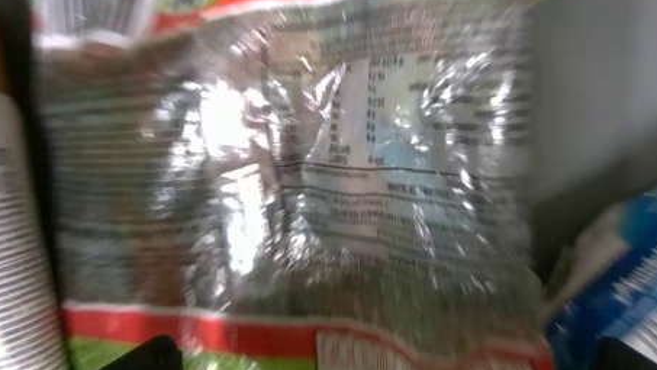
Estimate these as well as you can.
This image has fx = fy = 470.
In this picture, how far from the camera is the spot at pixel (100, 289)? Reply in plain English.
I'd estimate 12.4 centimeters.

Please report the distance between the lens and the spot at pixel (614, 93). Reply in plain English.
Close to 12.2 centimeters.

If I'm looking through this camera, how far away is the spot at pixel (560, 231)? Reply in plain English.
Roughly 12.5 centimeters.

